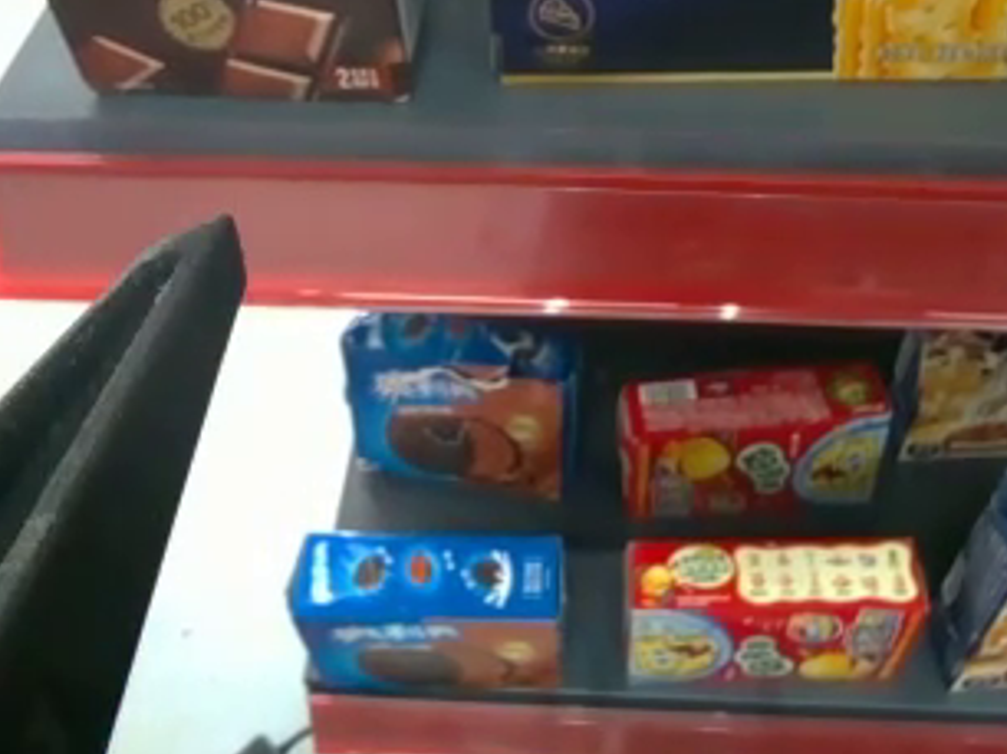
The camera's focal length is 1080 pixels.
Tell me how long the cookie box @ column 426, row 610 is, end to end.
5.3 inches
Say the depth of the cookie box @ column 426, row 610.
21.0 inches
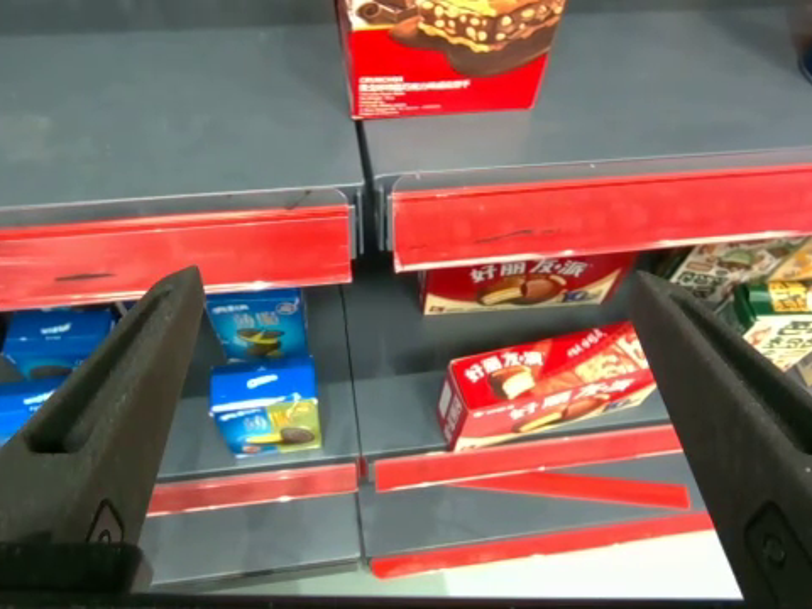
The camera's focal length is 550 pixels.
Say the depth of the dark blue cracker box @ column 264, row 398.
20.9 inches
